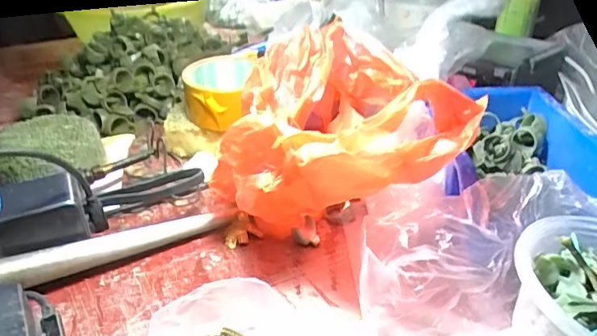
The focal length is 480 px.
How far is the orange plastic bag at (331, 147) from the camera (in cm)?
37.3
